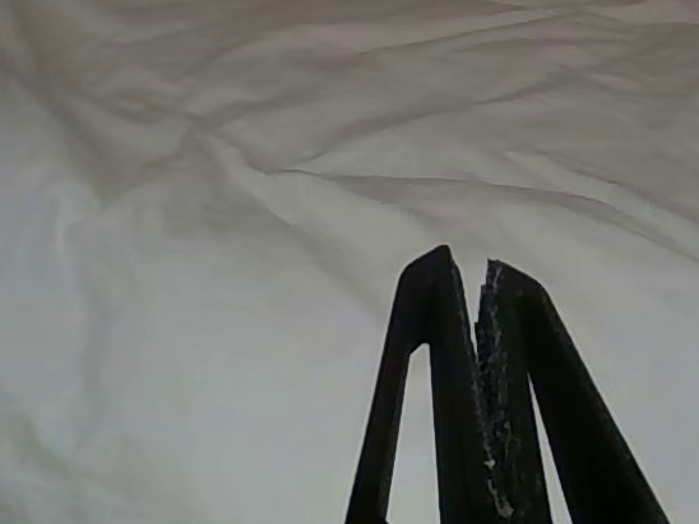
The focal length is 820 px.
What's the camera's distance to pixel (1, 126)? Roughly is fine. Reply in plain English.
The distance between the lens and pixel (1, 126) is 45 centimeters.
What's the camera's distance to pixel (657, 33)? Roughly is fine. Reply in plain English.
The distance between the lens and pixel (657, 33) is 64 centimeters.
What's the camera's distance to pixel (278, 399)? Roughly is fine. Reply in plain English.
The distance between the lens and pixel (278, 399) is 40 centimeters.
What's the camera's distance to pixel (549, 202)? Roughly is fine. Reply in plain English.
The distance between the lens and pixel (549, 202) is 46 centimeters.
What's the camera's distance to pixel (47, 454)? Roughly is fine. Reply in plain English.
The distance between the lens and pixel (47, 454) is 42 centimeters.
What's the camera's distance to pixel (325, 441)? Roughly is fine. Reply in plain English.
The distance between the lens and pixel (325, 441) is 40 centimeters.
